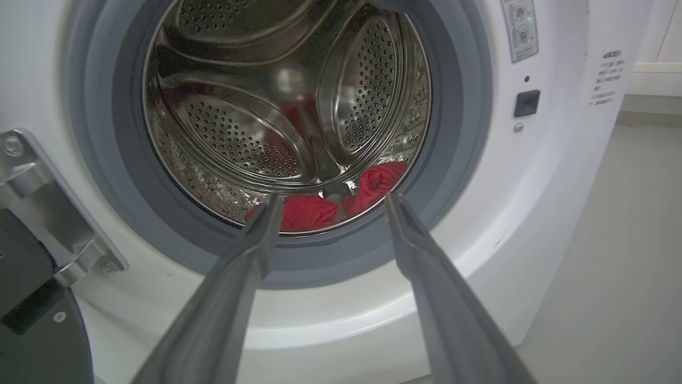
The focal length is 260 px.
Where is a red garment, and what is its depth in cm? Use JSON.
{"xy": [380, 177], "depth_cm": 41.0}
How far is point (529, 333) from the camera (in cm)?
50.8
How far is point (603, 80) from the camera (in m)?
0.219
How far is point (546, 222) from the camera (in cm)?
29.8
